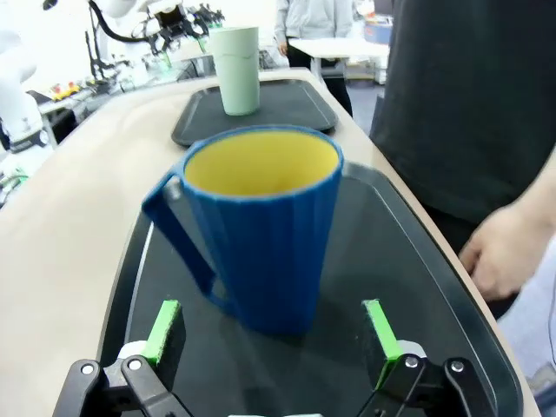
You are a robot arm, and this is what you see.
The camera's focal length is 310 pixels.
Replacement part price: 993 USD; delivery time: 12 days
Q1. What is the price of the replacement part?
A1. The replacement part costs 993 USD.

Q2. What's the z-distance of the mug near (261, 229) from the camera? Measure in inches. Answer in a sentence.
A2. The depth is 5.2 inches.

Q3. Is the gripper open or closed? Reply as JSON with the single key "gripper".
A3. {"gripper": "open"}

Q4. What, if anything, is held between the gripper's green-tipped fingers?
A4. Nothing

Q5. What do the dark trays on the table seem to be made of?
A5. Plastic

